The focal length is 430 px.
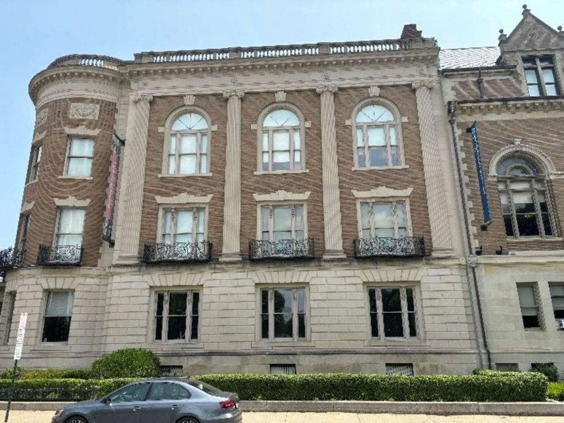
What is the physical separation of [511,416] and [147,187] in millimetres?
17749

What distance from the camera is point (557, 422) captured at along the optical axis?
1131cm

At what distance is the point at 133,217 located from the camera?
20.9m

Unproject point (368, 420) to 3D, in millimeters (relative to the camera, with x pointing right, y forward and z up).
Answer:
(2422, 11875, -5836)

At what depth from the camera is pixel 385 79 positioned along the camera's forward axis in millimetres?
22344

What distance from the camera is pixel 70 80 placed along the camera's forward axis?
909 inches

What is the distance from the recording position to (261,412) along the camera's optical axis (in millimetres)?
13172

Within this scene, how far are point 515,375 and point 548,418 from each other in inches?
69.5

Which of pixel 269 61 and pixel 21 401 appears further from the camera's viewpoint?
pixel 269 61

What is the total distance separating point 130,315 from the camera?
1948 centimetres

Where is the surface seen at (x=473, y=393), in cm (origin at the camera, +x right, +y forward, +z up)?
(593, 1318, -564)

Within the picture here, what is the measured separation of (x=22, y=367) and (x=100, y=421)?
11393mm

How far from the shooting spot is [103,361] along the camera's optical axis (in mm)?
17203

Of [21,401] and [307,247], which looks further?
[307,247]

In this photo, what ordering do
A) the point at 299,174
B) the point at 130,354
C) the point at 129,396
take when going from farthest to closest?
the point at 299,174 > the point at 130,354 > the point at 129,396

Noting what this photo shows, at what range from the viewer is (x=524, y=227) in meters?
20.2

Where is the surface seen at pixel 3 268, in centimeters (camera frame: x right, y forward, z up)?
(-1377, 2103, -282)

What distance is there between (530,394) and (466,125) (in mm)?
13075

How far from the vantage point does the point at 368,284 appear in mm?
19359

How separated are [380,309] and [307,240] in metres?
4.54

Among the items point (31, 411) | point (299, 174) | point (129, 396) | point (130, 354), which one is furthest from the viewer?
point (299, 174)

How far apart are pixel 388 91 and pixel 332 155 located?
4.74 m
